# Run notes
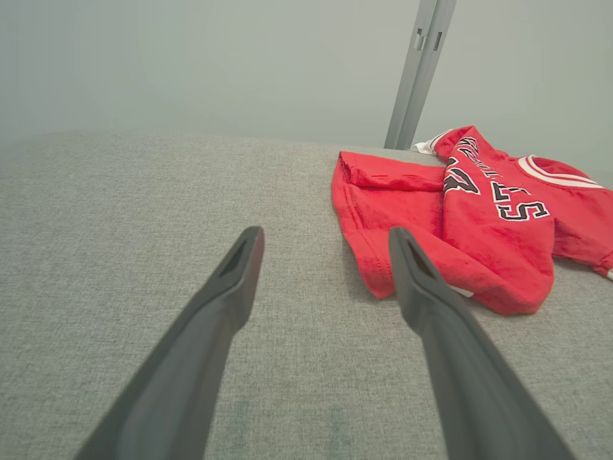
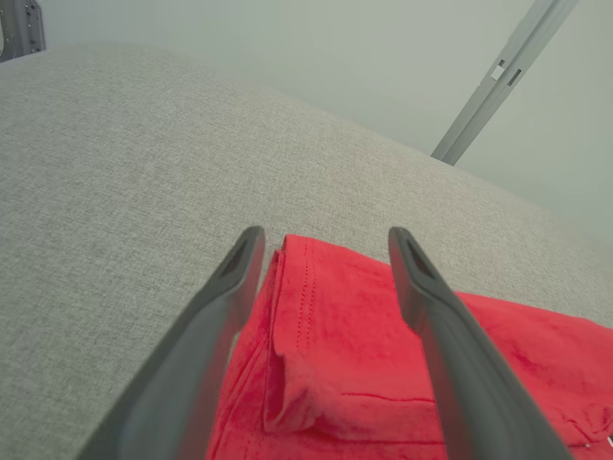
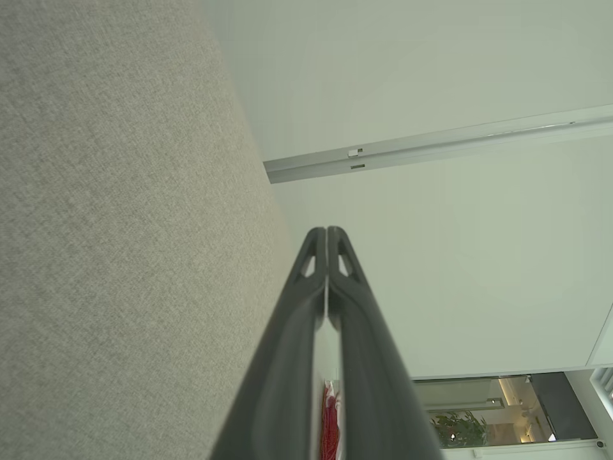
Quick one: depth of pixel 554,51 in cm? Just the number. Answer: 48.7
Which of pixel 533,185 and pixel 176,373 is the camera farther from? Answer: pixel 533,185
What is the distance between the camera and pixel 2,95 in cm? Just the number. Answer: 12.7
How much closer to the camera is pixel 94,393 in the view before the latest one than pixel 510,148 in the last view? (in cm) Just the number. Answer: 47.6
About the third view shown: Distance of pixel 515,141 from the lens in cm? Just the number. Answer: 58.7
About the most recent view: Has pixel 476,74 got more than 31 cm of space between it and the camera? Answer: Yes
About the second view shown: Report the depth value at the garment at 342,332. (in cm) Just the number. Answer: 18.1
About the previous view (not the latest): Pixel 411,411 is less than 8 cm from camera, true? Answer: No
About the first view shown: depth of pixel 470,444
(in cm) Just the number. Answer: 5.8
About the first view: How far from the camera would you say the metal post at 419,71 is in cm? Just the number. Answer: 64.4
